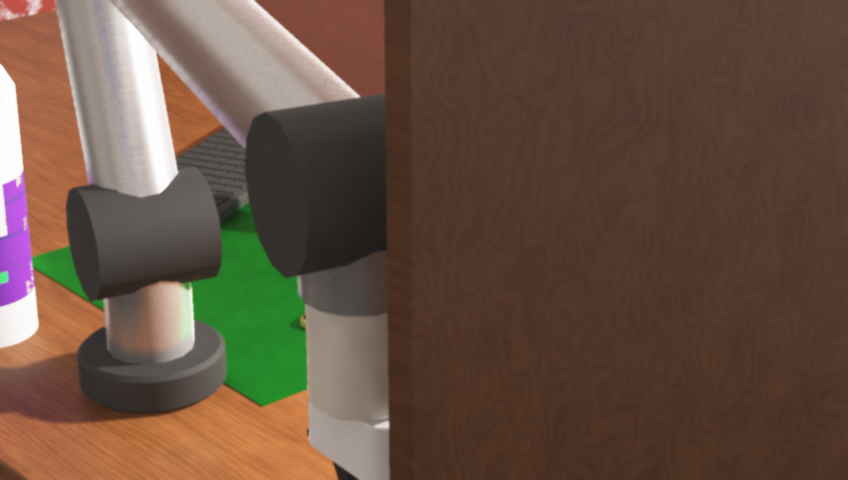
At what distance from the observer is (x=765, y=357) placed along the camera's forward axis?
1.16 metres

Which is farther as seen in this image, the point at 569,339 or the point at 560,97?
the point at 569,339

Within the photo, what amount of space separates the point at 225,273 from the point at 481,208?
2.723ft

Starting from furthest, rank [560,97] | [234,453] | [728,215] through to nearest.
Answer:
[234,453], [728,215], [560,97]

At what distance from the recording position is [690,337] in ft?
3.59

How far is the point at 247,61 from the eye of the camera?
1.09 metres

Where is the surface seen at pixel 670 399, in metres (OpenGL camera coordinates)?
(0.156, -0.101, -1.099)

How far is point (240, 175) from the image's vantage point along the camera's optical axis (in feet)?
6.32

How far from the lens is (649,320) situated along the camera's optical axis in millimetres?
1059

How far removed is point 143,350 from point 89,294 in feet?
0.21

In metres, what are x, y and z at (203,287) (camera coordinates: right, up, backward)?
(-0.215, -0.046, -1.692)

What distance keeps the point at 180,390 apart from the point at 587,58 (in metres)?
0.63

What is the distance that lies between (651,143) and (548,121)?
93mm

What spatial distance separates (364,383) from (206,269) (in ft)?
1.48

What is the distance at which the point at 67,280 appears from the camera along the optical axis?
1708 mm

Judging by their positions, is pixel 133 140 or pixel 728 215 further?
pixel 133 140

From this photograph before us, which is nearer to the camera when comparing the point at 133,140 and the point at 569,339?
the point at 569,339

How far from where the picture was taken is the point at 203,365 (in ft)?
4.81

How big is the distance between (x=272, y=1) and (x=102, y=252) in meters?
2.69

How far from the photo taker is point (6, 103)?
1.51 m

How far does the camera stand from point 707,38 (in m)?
1.02

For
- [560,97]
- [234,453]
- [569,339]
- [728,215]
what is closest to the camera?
[560,97]

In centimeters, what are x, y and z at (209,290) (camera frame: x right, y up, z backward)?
(-20.8, -4.9, -168.6)
